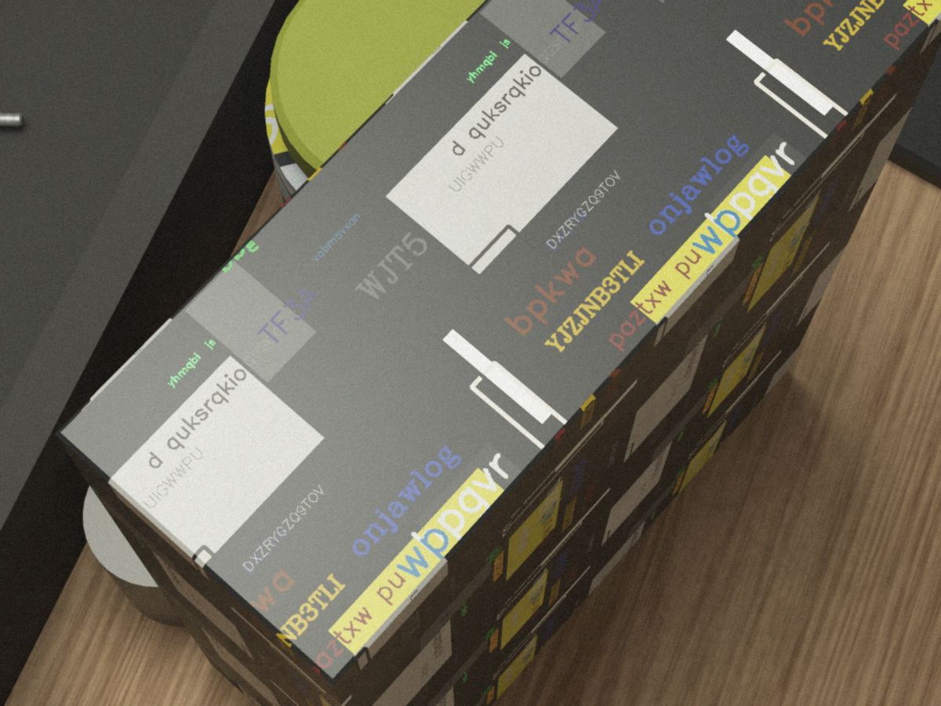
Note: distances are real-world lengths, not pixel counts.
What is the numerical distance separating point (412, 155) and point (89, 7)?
0.928 feet

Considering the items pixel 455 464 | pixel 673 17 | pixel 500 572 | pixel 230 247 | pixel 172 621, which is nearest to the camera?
pixel 455 464

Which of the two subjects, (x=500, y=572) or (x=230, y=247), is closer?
(x=500, y=572)

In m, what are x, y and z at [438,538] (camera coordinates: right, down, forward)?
(-0.005, 0.030, 0.339)

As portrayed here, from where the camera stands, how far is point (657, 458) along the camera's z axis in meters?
0.47

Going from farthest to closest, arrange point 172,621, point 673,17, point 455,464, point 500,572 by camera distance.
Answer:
point 172,621 > point 500,572 > point 673,17 > point 455,464

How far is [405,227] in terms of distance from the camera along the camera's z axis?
1.170ft

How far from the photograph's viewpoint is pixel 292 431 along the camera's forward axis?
0.34 meters

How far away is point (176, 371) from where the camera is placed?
0.35m

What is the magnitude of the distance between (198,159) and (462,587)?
192mm

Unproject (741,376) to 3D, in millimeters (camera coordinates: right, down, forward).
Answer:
(66, 6, 500)

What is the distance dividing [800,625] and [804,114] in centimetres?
22.9

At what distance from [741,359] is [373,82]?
0.11 meters

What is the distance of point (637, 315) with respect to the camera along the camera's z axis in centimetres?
35.1

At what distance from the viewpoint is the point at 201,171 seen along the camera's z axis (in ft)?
1.75

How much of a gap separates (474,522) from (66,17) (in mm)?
326

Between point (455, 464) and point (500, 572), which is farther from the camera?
point (500, 572)

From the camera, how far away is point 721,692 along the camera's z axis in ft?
1.81

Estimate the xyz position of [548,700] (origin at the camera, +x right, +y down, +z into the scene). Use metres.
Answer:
(0.021, 0.093, 0.553)

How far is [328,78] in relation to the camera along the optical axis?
501 mm

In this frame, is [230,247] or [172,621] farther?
[230,247]

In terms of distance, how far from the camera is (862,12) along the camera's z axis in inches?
14.56

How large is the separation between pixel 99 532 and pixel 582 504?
5.79 inches
